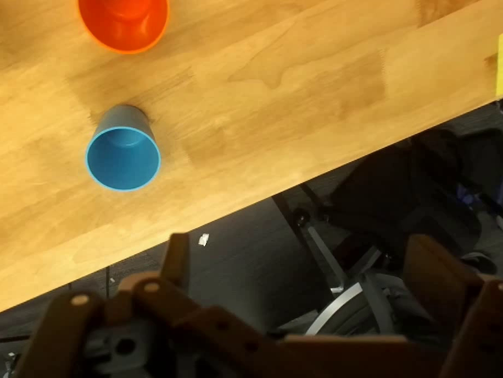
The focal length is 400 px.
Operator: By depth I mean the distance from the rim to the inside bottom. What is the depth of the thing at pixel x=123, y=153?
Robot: approx. 8.1 centimeters
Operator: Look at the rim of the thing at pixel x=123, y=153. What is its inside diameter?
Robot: approx. 7.3 centimeters
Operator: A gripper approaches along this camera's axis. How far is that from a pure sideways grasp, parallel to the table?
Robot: approx. 53 deg
